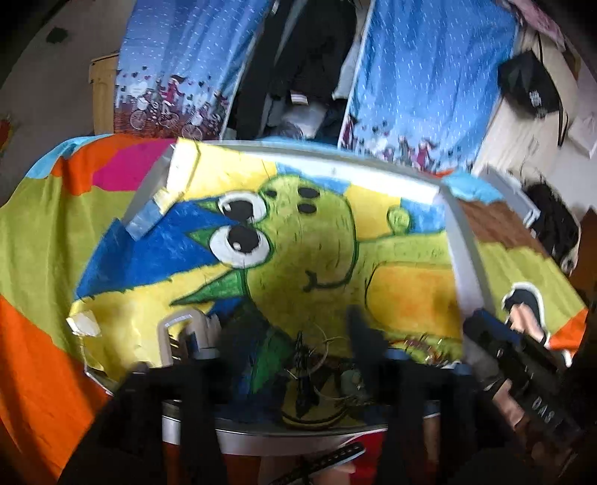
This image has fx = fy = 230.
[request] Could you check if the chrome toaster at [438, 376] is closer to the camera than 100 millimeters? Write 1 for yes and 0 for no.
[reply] I can't see the chrome toaster here.
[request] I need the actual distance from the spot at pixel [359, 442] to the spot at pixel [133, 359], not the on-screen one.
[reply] 204 millimeters
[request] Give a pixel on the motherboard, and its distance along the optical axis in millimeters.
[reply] This photo doesn't show any motherboard.
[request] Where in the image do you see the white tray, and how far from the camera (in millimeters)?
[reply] [462, 262], 214 millimeters
